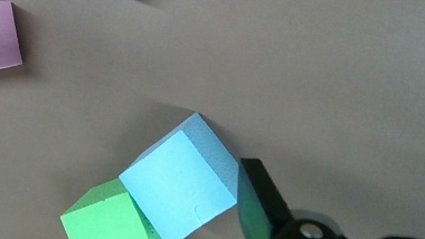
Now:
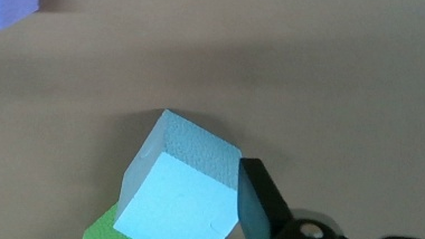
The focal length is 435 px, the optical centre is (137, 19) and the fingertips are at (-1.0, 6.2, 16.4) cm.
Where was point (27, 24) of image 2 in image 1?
[118, 3]
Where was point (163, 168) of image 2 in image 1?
[175, 143]
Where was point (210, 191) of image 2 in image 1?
[205, 178]
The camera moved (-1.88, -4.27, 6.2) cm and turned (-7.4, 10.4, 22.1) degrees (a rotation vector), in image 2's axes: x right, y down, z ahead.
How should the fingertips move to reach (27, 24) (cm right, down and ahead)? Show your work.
In image 1: (118, 3)
Lens distortion: small
Without the rotation = (118, 3) rotated by (7.4, -10.4, -22.1) degrees = (23, -30)
Shift in y = -30 - 24 = -54 px
Pixels from centre = -30 - 19 = -49 px
Depth = (focal length * move down - pixels from centre * move ahead) / shift = (435 * (-4.27) - (-49) * 6.2) / (-54) = (-1857.45 - (-303.8)) / (-54) = -1553.65 / (-54) = 28.8 cm
Right of the camera = (x - centre x) * depth / focal length = (27 - 137) * 28.8 / 435 = -7.3 cm
Down from the camera = (y - centre y) * depth / focal length = (24 - 19) * 28.8 / 435 = 0.3 cm
From the fingertips = (right, down, depth) - fingertips = (-7.3, 0.3, 28.8) - (-1.0, 6.2, 16.4) = (-6.3, -5.9, 12.4) cm
Between the fingers? no
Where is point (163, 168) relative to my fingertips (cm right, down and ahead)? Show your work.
In image 1: (175, 143)
Lens distortion: small
Without the rotation = (175, 143) rotated by (7.4, -10.4, -22.1) degrees = (130, 77)
Shift in y = 77 - 168 = -91 px
Pixels from centre = 77 - 19 = 58 px
Depth = (focal length * move down - pixels from centre * move ahead) / shift = (435 * (-4.27) - 58 * 6.2) / (-91) = (-1857.45 - 359.6) / (-91) = -2217.05 / (-91) = 24.4 cm
Right of the camera = (x - centre x) * depth / focal length = (163 - 137) * 24.4 / 435 = 1.5 cm
Down from the camera = (y - centre y) * depth / focal length = (168 - 19) * 24.4 / 435 = 8.4 cm
From the fingertips = (right, down, depth) - fingertips = (1.5, 8.4, 24.4) - (-1.0, 6.2, 16.4) = (2.5, 2.2, 8.0) cm
Between the fingers? no
